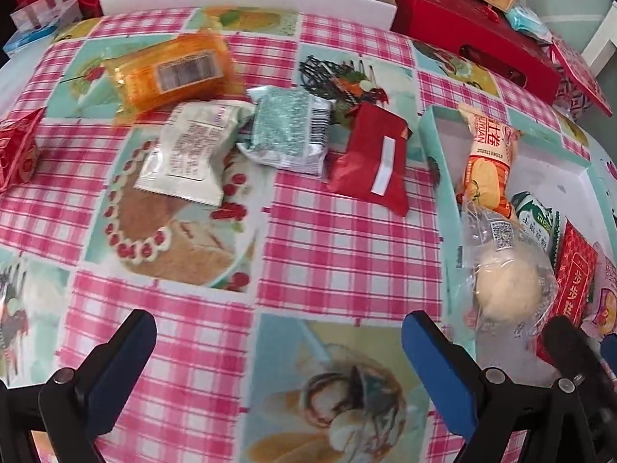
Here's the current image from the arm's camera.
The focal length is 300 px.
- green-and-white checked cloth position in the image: No green-and-white checked cloth in this image
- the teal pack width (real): 0.051 meters
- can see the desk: Yes
